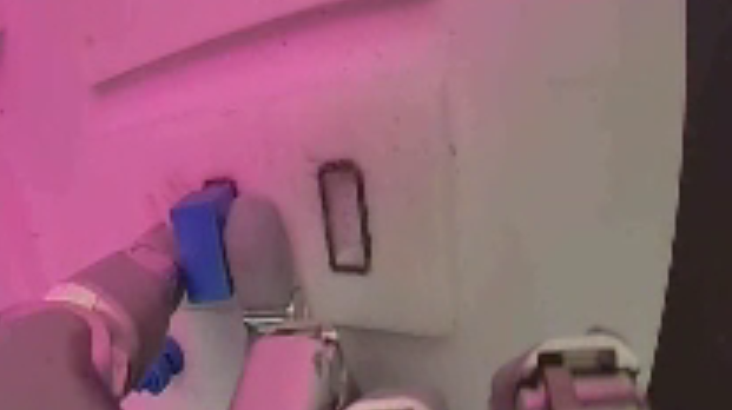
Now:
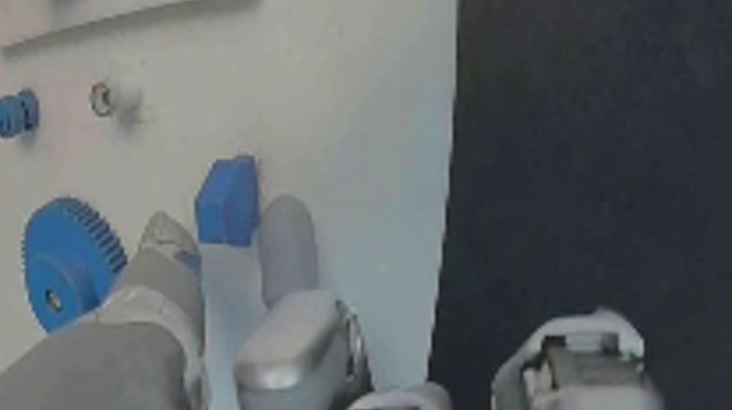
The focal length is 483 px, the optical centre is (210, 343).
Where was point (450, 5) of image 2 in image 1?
[639, 357]
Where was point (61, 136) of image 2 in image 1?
[214, 389]
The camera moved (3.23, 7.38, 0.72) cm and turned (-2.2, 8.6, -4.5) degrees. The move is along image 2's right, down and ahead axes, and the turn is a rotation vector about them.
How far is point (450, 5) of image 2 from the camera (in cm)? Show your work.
Match in image 1: (639, 357)
Lens distortion: too large to triangulate
Depth ≈ 9.9 cm
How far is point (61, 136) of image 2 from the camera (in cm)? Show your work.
Match in image 1: (214, 389)
Lens distortion: too large to triangulate
Depth ≈ 18.3 cm
